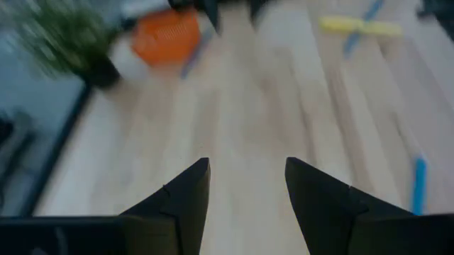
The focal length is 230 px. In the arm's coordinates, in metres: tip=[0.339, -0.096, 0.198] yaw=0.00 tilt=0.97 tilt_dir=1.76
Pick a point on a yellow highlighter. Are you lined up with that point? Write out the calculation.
Yellow highlighter: at (342, 24)
Where the gripper would land if lowered vertically: (283, 238)
Error right in the picture ≈ 0.160 m
Error up in the picture ≈ 0.361 m
Picture right, in the arm's axes = (cos(yaw), sin(yaw)) = (cos(0.00), sin(0.00)) = (1.000, 0.000)
Picture up, in the arm's axes = (-sin(yaw), cos(yaw)) = (0.000, 1.000)
Move = error right * picture right + error up * picture up = 0.160 * (1.000, 0.000) + 0.361 * (0.000, 1.000) = (0.160, 0.361) m
New position = tip + move = (0.339, -0.096) + (0.160, 0.361) = (0.499, 0.265) m
Distance to move = sqrt(0.160^2 + 0.361^2) = 0.395 m
Lined up (within 0.02 m)? 0.395 >= 0.02, so no
